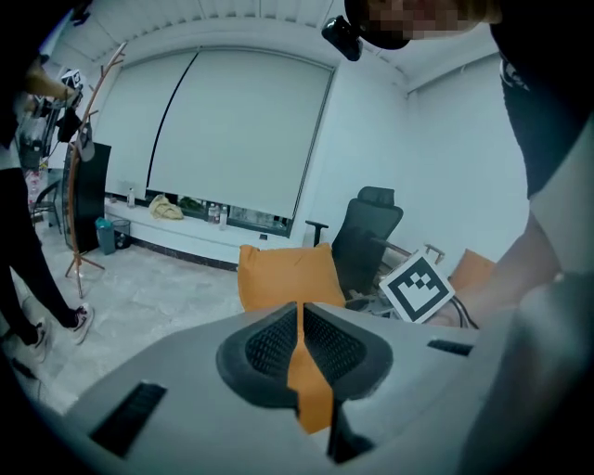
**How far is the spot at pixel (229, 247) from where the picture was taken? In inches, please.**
~47.1 inches

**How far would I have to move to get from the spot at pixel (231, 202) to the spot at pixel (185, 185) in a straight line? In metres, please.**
~0.533 metres

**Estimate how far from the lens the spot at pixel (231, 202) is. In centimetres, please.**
~127.0 centimetres

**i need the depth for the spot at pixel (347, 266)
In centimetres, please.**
~113.9 centimetres

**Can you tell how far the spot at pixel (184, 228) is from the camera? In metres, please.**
~1.081 metres

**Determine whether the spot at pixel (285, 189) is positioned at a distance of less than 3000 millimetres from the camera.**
Yes

